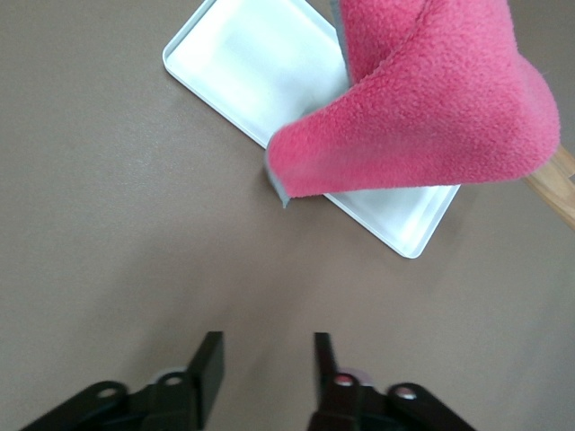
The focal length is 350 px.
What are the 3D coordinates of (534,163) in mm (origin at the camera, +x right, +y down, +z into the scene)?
(104, -24, 147)

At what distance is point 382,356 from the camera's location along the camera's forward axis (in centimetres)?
27.7

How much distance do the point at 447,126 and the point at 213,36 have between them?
17.5 cm

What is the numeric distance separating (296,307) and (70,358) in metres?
0.149

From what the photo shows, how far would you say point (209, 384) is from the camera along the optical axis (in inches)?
5.37

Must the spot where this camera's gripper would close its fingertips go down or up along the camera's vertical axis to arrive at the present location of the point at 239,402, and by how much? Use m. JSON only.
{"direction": "down", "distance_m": 0.067}

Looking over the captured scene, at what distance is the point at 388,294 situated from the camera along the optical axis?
27.9cm

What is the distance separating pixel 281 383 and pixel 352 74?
21.2 cm

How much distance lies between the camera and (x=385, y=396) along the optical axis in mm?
112

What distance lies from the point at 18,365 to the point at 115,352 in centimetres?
5.2

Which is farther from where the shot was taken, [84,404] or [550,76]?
[550,76]

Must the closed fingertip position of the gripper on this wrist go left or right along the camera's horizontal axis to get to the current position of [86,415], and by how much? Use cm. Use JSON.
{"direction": "left", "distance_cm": 4.7}

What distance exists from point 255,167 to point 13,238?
15.4 centimetres

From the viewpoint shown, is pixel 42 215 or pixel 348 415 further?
pixel 42 215

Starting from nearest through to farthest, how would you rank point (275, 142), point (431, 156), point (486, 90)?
point (486, 90) < point (431, 156) < point (275, 142)

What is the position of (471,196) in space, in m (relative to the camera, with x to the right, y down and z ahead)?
(0.159, -0.020, 0.304)

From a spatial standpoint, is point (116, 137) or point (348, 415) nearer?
point (348, 415)

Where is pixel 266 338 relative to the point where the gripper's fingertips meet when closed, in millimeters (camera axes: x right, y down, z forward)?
(-7, 24, 85)

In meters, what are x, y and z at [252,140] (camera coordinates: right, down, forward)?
(-0.027, -0.056, 0.247)

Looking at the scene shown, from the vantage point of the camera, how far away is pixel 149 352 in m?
0.227

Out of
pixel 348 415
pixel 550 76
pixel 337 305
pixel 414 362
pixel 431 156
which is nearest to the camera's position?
pixel 348 415

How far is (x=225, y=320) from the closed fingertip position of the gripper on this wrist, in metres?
0.085

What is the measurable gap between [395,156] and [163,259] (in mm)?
159

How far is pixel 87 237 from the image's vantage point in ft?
0.710

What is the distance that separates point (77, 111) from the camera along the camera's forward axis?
215 mm

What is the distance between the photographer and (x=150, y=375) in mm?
227

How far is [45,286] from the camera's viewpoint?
0.210 metres
